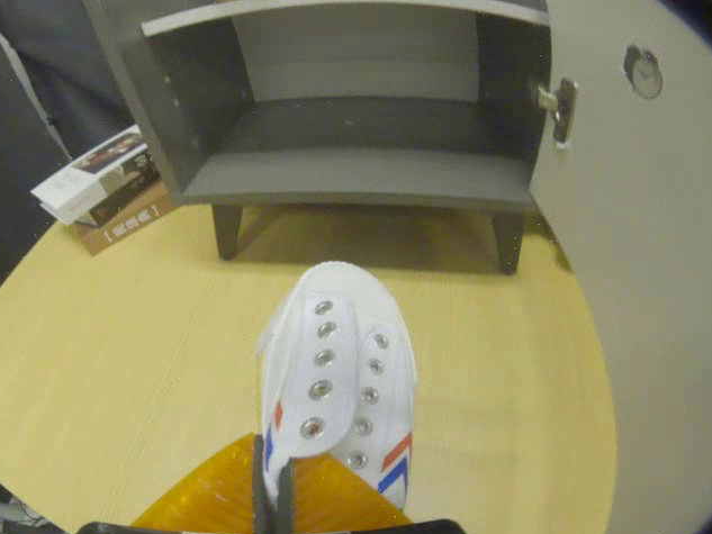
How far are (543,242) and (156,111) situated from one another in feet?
1.68

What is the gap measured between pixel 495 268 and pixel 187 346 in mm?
367

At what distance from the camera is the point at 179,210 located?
52.8 centimetres

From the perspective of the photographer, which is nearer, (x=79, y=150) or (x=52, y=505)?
(x=52, y=505)

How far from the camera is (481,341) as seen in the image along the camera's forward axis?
34.0 centimetres

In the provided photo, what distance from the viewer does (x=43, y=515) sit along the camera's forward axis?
147 mm

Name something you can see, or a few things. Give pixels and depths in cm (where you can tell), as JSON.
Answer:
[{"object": "yellow mat", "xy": [117, 386], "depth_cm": 27.8}, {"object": "white canvas shoe", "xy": [338, 373]}, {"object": "grey shoe cabinet", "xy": [359, 177], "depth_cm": 33.0}]

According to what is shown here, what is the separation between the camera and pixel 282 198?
1.051 feet

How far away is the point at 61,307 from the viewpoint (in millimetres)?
356

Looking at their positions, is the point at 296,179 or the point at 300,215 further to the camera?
the point at 300,215

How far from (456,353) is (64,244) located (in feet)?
2.04

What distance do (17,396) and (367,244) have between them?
48.0 centimetres

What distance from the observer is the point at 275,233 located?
473mm

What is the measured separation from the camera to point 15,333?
1.032 ft

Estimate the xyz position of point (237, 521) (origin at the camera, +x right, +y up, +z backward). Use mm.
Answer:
(-27, -80, -72)

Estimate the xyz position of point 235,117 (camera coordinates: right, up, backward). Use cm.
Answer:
(-15.3, 24.4, -44.6)

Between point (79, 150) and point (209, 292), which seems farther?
point (79, 150)

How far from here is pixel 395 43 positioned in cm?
44.2
